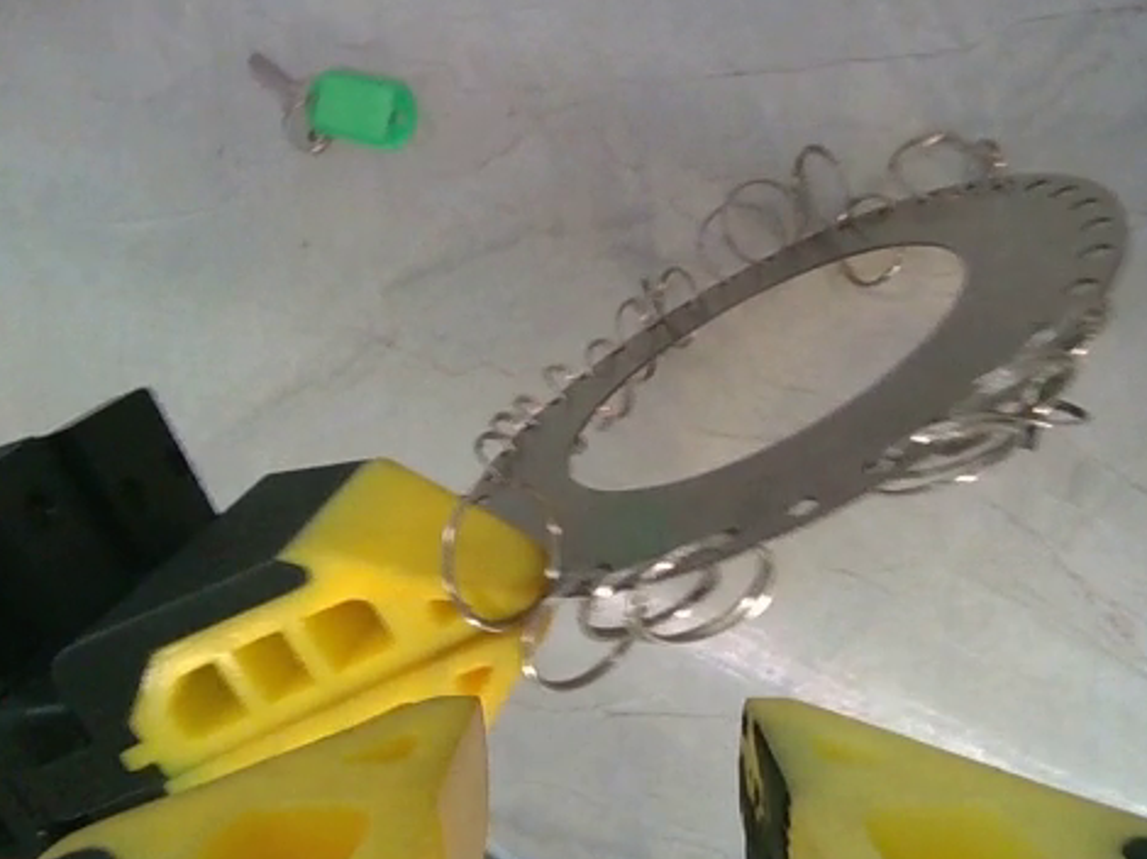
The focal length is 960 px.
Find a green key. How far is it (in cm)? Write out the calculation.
Position in the image: (359, 108)
Endpoints: (355, 141), (368, 74)
Size in the image = sqrt((368 - 355)^2 + (141 - 74)^2) = 68 px
Physical size ≈ 2.3 cm
Distance from the camera = focal length * physical size / size in the image = 960 * 2.3 / 68 = 32.5 cm
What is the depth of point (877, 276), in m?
0.244
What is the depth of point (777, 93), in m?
0.256
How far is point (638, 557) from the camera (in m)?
0.148
